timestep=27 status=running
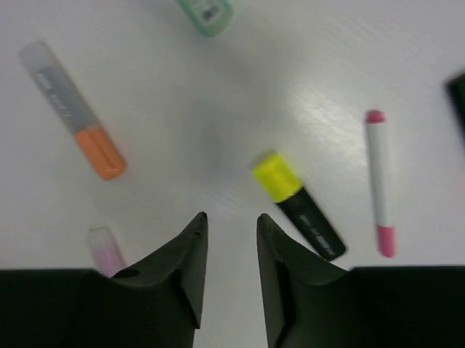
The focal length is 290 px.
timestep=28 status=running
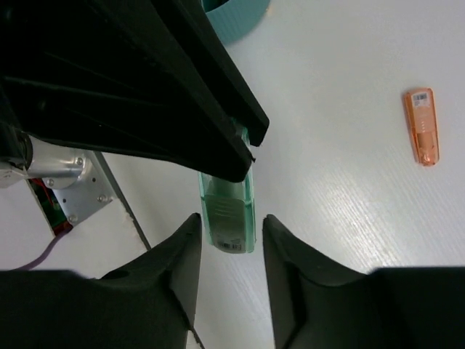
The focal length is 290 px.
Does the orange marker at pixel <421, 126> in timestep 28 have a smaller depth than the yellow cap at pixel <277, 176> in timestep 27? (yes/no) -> No
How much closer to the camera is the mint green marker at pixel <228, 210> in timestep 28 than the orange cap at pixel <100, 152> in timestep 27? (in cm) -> 9.6 centimeters
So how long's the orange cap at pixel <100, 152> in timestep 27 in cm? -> 4.5 centimeters
